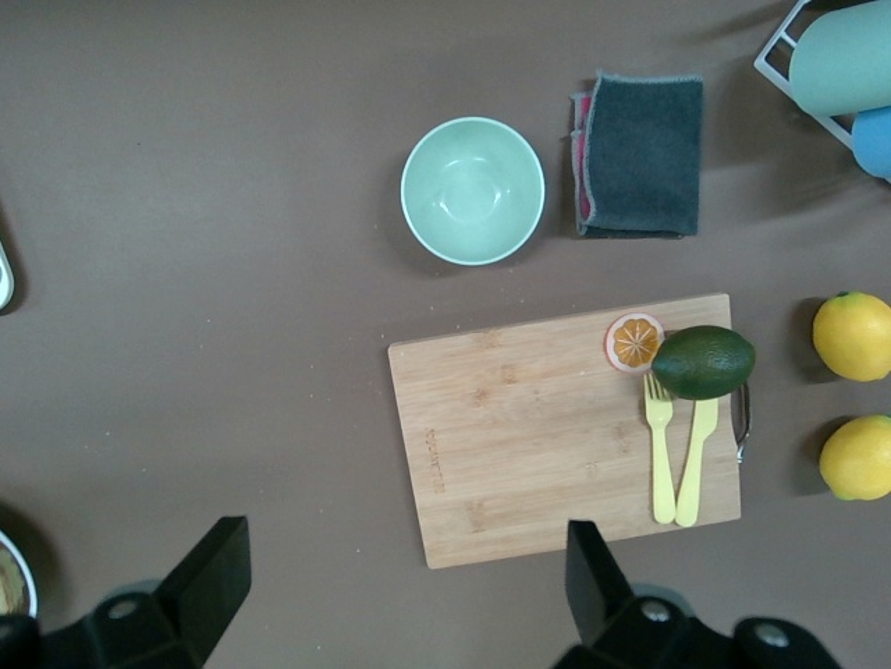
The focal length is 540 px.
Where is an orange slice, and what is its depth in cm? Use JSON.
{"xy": [635, 335], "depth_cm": 51.0}
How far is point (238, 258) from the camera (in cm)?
50.7
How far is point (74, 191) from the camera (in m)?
0.492
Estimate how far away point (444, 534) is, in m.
0.548
